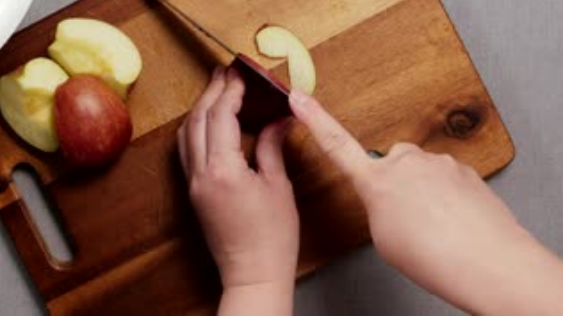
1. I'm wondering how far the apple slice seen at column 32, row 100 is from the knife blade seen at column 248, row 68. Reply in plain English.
The apple slice seen at column 32, row 100 lies at a distance from the knife blade seen at column 248, row 68 of about 16.5 cm.
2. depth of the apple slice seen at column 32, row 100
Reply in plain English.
The apple slice seen at column 32, row 100 is at a depth of 107.9 cm.
